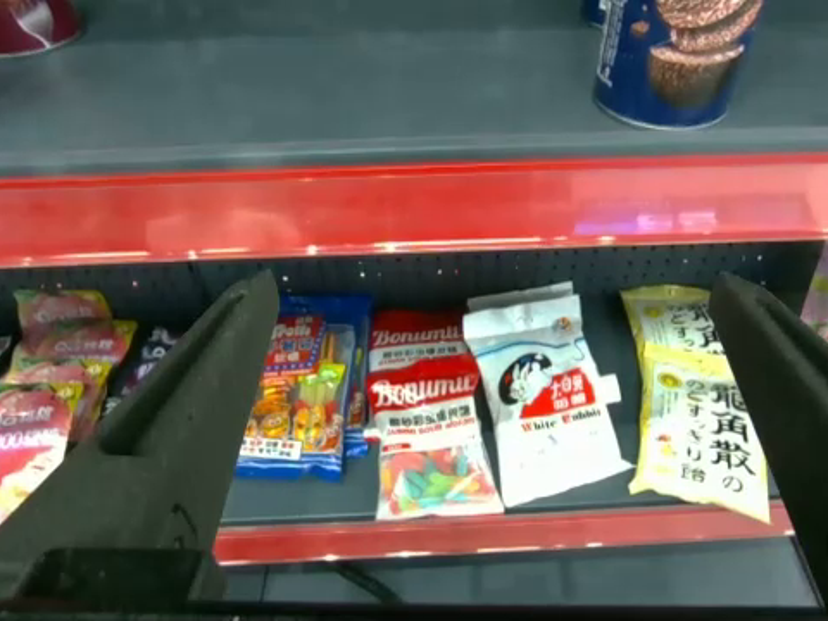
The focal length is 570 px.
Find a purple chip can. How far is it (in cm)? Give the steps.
Pixel: (678, 42)
Edges: (599, 64), (739, 64)
Apparent size = 739 - 599 = 140 px
Real size: about 6.0 cm
Distance from the camera = focal length * real size / apparent size = 570 * 6.0 / 140 = 24.4 cm
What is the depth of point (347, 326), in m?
0.69
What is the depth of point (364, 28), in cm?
36.2
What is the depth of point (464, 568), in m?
0.90
